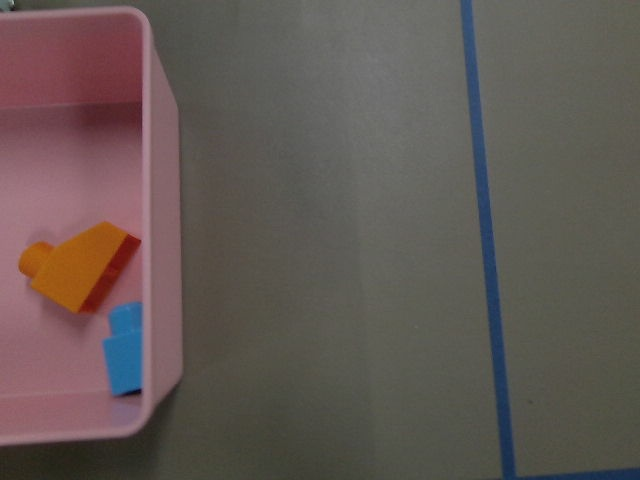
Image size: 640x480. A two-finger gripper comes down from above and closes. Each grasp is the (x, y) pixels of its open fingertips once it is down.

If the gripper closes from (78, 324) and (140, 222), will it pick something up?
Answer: No

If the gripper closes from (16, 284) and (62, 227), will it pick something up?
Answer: Yes

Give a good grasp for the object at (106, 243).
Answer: [[41, 230], [126, 288]]

